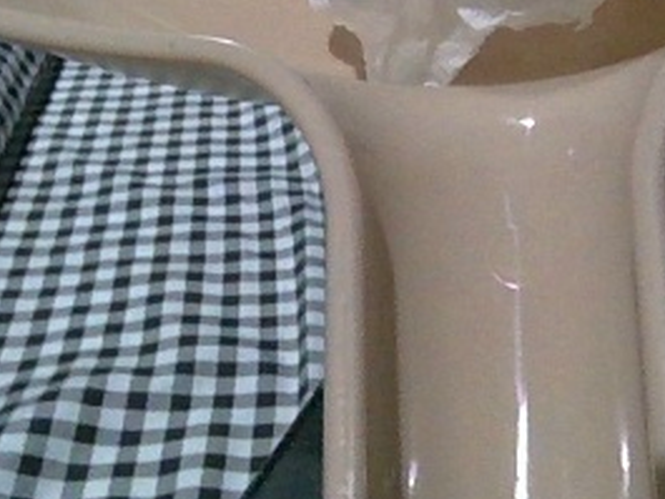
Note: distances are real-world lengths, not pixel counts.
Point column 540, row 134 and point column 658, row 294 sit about 25 mm from each other.
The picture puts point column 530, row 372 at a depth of 82 mm.
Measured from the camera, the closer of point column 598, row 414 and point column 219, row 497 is point column 598, row 414.
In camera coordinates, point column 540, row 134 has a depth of 94 mm.
